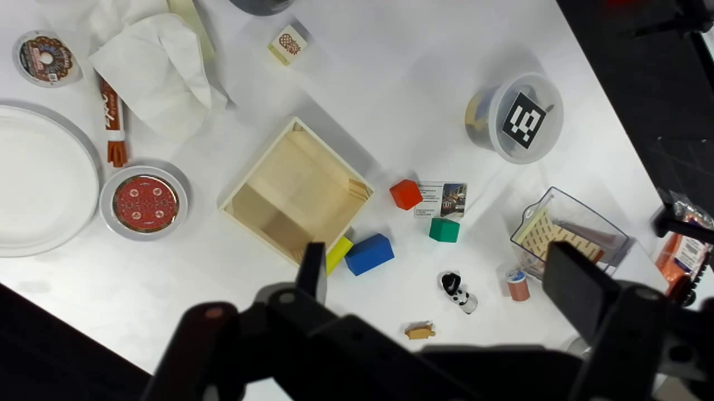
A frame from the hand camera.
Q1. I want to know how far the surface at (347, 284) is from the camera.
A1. Approx. 0.569 m

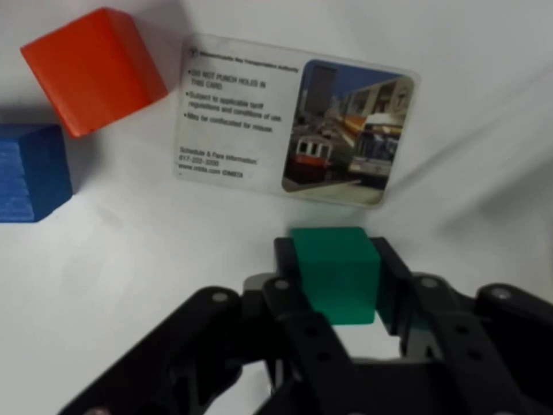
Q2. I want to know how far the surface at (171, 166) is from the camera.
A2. Approx. 0.163 m

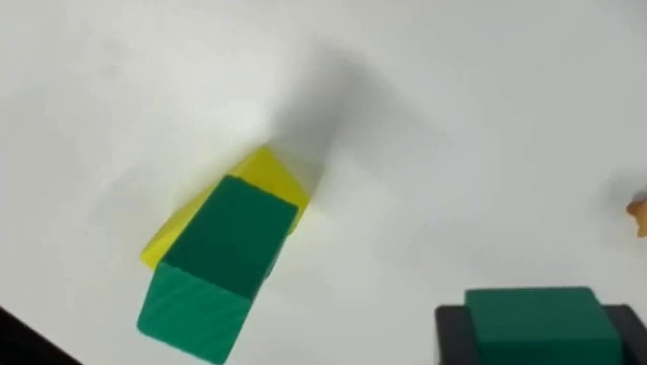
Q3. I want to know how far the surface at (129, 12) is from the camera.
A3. Approx. 0.287 m

